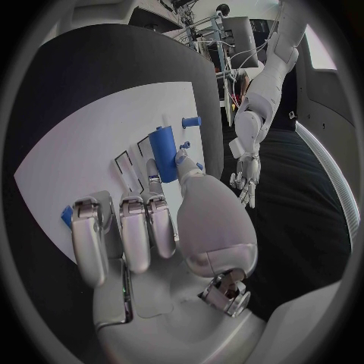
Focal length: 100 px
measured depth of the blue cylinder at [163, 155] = 0.130 meters
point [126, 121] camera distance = 0.125 meters
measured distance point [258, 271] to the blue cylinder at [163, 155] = 0.761 meters
